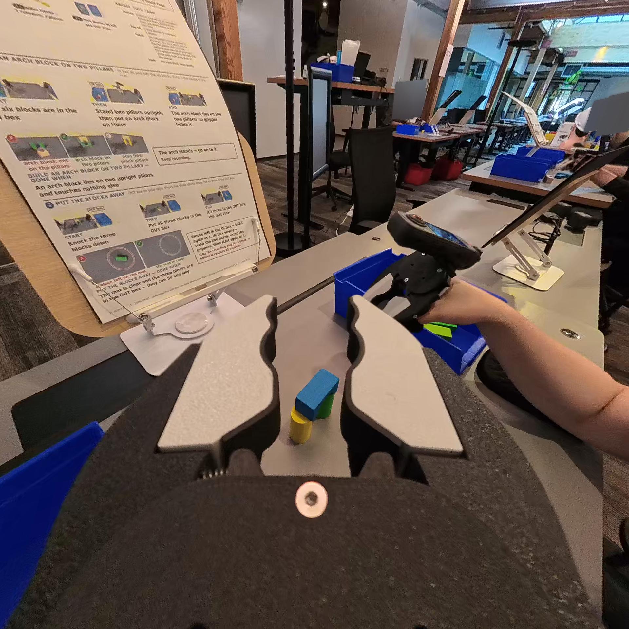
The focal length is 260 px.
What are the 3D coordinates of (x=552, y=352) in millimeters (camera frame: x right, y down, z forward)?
(317, 51, 352)

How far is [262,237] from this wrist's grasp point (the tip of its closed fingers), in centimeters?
38.2

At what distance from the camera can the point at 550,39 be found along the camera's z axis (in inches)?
196.26

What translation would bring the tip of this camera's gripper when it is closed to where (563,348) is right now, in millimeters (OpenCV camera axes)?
(338, 54, 213)

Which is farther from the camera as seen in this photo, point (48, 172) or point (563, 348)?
point (563, 348)

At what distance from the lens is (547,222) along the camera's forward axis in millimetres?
1308

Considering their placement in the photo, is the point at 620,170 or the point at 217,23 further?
the point at 217,23

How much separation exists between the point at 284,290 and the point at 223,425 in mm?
613

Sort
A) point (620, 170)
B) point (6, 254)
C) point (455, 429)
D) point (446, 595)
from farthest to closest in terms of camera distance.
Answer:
point (6, 254)
point (620, 170)
point (455, 429)
point (446, 595)

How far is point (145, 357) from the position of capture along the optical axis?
47.1 cm

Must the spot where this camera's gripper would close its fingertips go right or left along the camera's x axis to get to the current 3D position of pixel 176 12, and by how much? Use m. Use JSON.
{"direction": "left", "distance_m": 0.200}

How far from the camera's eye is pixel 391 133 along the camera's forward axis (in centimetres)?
151.5

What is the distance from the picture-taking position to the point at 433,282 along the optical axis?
0.320 meters

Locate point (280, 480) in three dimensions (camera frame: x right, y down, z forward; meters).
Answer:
(-0.007, 0.033, 0.052)

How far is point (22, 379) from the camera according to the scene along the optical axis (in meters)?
0.426

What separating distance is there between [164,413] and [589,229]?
6.126 ft

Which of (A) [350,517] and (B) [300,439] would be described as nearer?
(A) [350,517]

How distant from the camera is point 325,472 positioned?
353mm

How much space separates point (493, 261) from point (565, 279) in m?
0.221

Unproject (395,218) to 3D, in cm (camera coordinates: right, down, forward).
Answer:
(9.0, -10.6, 29.2)

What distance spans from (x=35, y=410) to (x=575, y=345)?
1012mm

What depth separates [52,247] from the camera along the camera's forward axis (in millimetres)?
295

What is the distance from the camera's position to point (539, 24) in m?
4.903

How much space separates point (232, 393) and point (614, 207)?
7.783 feet

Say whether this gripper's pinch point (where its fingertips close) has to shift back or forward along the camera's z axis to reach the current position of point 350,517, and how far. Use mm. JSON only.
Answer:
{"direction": "back", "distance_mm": 97}

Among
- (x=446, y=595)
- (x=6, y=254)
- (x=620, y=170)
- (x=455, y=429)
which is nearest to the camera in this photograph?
(x=446, y=595)

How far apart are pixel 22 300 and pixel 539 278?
2.683m
